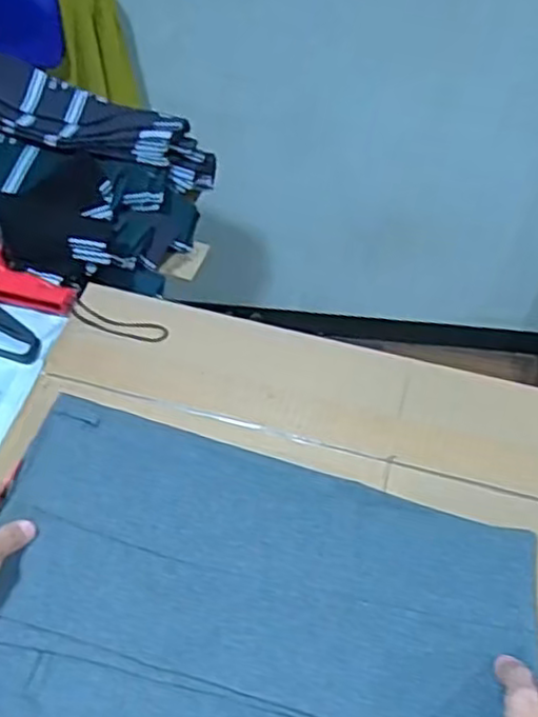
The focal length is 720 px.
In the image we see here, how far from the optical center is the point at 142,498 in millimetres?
623

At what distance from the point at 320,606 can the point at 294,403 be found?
22.6cm

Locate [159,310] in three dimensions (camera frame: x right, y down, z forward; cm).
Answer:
(-11.8, -5.0, 78.3)

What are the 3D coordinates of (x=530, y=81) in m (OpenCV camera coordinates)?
(0.594, -0.623, 1.727)

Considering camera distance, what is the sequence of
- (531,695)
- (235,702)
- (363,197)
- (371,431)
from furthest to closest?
(363,197) → (371,431) → (235,702) → (531,695)

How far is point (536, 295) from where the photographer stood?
6.487ft

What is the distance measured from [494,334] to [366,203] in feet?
1.922

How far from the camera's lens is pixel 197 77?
1806mm

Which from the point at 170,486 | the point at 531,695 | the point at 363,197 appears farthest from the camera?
the point at 363,197

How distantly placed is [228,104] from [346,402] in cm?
131.5

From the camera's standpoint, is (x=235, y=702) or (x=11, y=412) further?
(x=11, y=412)

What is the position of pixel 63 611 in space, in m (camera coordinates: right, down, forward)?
(-0.166, 0.205, 0.561)

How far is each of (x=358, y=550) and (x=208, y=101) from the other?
1483 millimetres

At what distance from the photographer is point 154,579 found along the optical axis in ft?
1.888

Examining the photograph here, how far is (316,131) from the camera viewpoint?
6.051 ft

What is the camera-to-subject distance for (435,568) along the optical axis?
1.933 feet

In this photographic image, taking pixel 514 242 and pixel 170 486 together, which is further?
pixel 514 242

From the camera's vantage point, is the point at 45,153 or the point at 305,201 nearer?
the point at 45,153

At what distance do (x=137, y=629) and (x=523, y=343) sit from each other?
5.747 feet

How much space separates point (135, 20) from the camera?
1.727m

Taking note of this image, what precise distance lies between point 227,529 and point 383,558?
0.441ft

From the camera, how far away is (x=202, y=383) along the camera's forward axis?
2.446ft

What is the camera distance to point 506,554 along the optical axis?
0.600m
